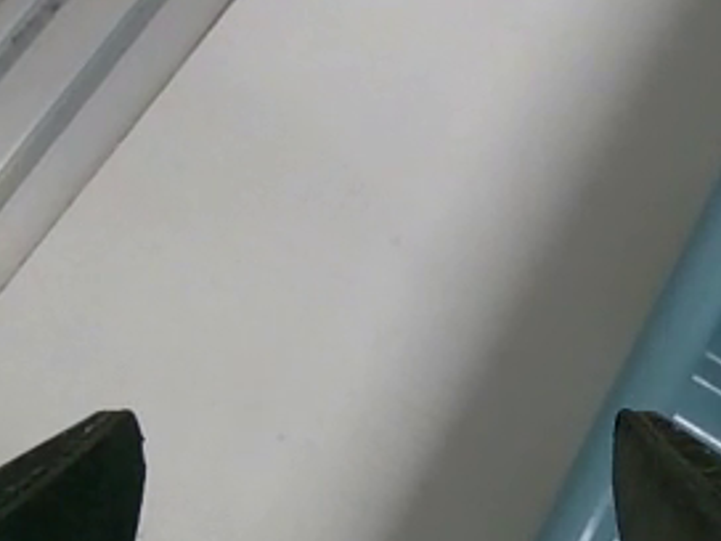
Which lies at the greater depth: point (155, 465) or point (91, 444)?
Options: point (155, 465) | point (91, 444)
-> point (155, 465)
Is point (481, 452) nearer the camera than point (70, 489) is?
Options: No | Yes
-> No
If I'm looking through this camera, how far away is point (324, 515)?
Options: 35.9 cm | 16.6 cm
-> 35.9 cm
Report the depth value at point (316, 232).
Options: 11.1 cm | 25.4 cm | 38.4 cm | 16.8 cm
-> 38.4 cm
